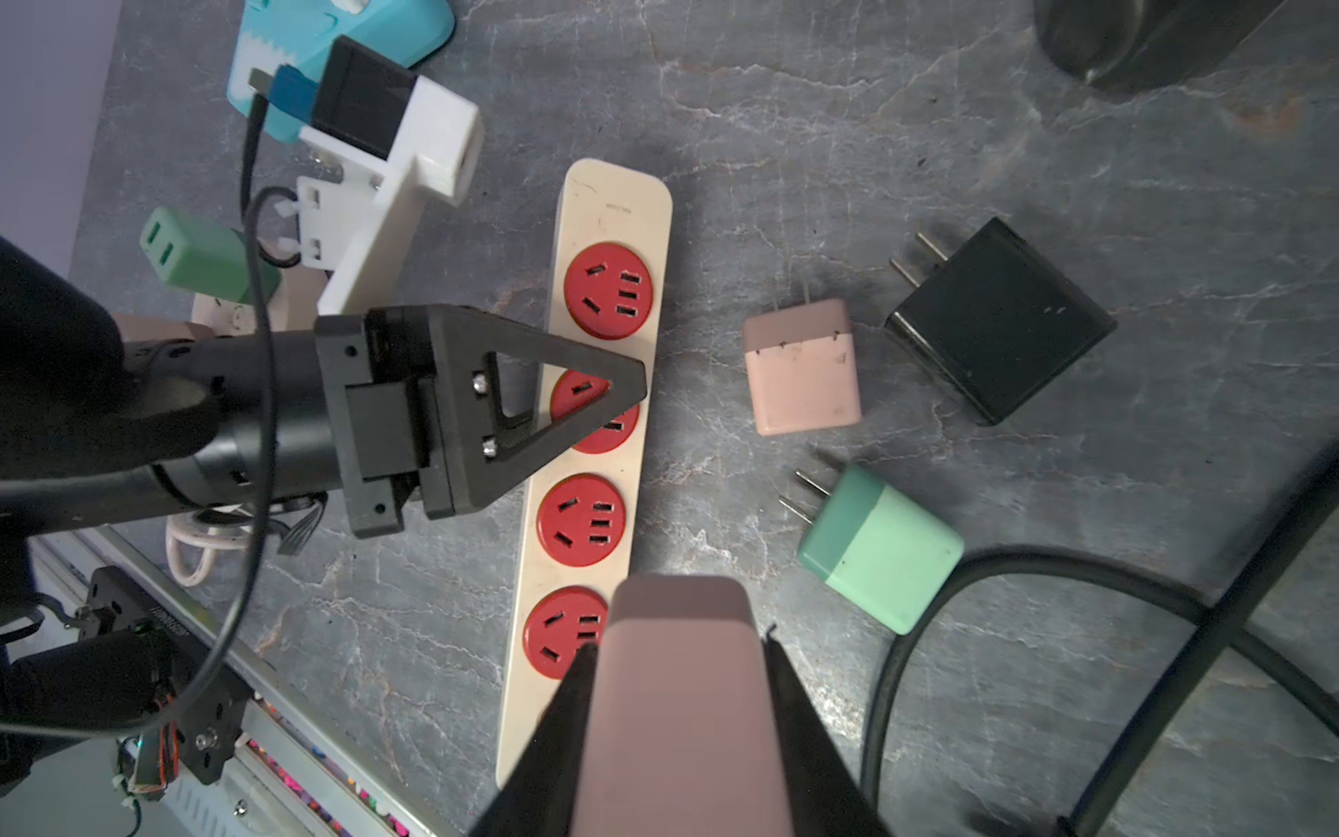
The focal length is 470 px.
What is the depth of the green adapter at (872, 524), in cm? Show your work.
True size ≈ 4.1 cm
Opposite edges: (829, 586), (896, 490)
Apparent size = √((896 - 829)² + (586 - 490)²) = 117 px
Depth = focal length · true size / apparent size = 470 · 4.1 / 117 = 16.5 cm
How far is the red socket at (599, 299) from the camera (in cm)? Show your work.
True size ≈ 3.5 cm
Opposite edges: (577, 322), (640, 259)
Apparent size = √((640 - 577)² + (322 - 259)²) = 89 px
Depth = focal length · true size / apparent size = 470 · 3.5 / 89 = 18.5 cm
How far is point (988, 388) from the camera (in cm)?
16.0
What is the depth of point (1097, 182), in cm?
17.5
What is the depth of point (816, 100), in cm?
20.9
